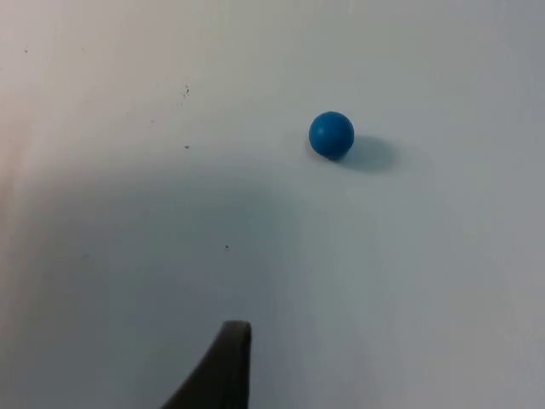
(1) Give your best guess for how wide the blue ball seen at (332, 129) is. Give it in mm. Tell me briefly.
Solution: roughly 41 mm
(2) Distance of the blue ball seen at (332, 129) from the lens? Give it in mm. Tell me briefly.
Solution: It's 460 mm away.
